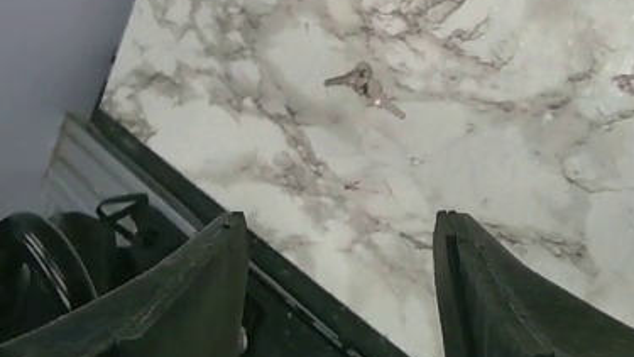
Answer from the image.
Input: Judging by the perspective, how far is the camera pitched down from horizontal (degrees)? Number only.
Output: 46
